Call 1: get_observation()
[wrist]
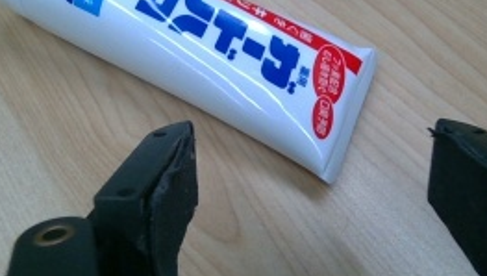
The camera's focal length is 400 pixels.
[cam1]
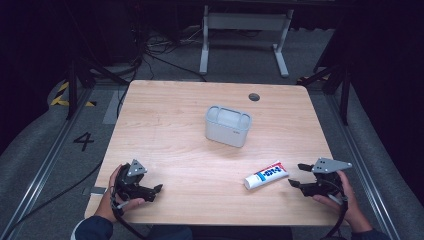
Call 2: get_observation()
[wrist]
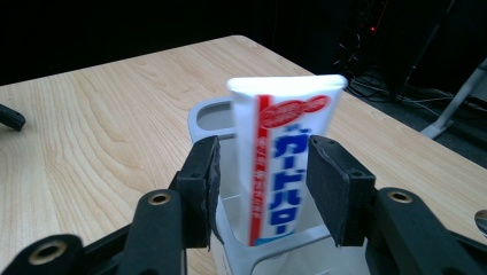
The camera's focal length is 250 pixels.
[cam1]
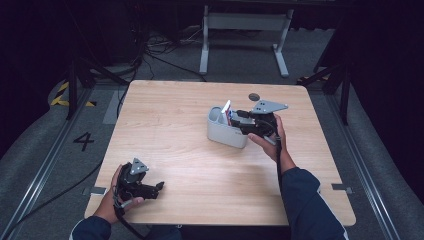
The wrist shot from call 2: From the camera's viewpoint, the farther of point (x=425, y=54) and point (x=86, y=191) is point (x=425, y=54).
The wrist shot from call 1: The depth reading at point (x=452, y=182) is 3.2 in.
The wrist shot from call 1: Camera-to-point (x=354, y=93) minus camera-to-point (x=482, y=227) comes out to 2.9 in.
